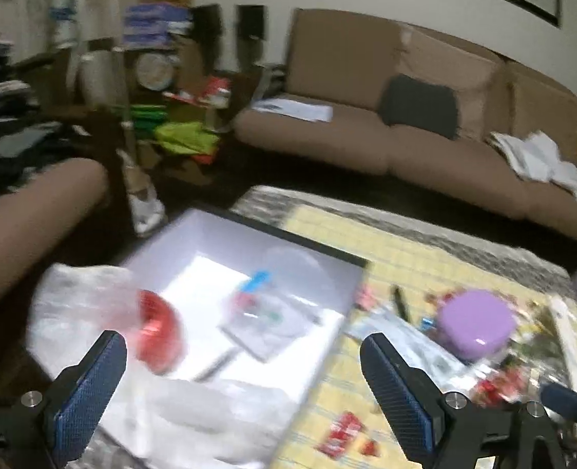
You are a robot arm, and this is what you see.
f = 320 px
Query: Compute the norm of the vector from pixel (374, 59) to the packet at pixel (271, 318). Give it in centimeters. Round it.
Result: Straight line: 145 centimeters.
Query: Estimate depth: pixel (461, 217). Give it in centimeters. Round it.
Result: It's roughly 111 centimeters from the lens.
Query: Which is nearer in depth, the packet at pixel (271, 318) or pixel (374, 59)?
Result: The packet at pixel (271, 318), by the look of it.
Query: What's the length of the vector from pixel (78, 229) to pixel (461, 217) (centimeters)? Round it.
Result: roughly 133 centimeters
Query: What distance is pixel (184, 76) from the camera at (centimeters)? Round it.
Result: 159 centimeters or so.
